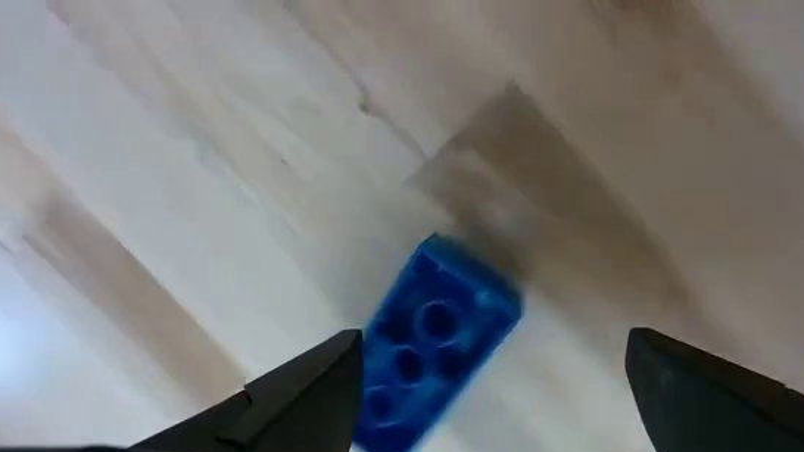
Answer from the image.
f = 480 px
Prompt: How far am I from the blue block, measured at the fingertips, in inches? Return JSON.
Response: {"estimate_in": 1.0}

